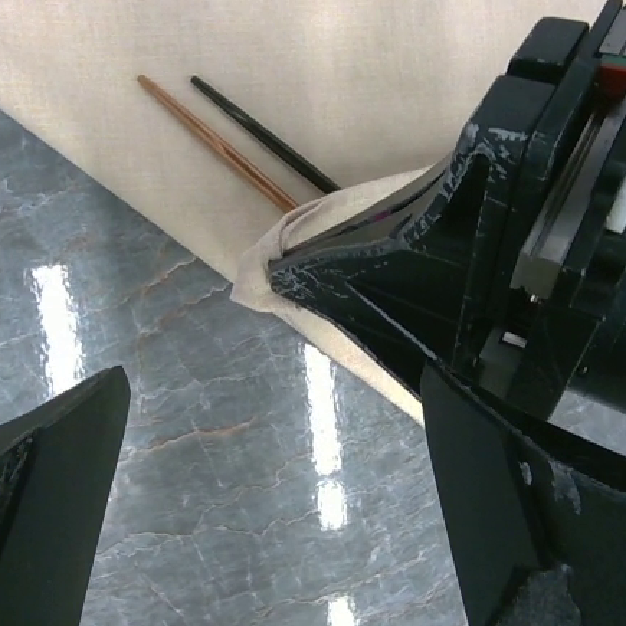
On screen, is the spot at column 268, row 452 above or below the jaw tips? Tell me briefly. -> The spot at column 268, row 452 appears below the jaw tips in the shot.
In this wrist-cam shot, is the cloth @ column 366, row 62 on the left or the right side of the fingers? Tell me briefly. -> Looks like right.
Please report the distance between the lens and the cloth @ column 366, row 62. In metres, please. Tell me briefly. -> The depth is 0.30 m.
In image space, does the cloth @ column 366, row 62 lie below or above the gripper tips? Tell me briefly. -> In the image, the cloth @ column 366, row 62 is above the gripper tips.
